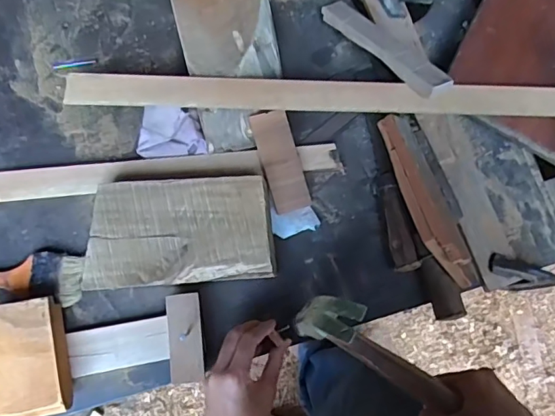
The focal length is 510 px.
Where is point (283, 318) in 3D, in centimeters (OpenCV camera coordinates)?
(0.7, 12.3, 56.5)

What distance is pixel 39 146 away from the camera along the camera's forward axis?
583 millimetres

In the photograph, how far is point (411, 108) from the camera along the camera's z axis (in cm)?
57.8

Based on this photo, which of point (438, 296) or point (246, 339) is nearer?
point (246, 339)

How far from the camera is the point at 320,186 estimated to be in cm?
60.4

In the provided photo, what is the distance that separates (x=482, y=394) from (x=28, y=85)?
590 mm

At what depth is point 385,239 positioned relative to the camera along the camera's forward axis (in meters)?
0.59

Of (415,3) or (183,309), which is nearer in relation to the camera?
(183,309)

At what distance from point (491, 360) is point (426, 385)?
85.7cm

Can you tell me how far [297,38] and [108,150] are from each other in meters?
0.27

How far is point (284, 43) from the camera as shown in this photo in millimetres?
645

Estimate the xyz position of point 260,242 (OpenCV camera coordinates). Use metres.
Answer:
(-0.018, 0.037, 0.540)

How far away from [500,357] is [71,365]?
1023mm

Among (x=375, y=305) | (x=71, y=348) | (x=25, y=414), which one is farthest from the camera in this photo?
(x=375, y=305)

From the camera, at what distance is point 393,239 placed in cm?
57.6

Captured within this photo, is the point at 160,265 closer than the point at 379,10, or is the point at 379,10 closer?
the point at 160,265

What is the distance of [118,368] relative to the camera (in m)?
0.54

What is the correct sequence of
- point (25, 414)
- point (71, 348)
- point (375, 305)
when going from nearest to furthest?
point (25, 414) → point (71, 348) → point (375, 305)

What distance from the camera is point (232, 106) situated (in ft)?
1.88

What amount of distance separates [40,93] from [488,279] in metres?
0.57

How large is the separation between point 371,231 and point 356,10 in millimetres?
286

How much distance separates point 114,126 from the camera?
1.959 ft

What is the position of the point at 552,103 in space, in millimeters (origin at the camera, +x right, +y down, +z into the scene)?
(329, -125, 605)
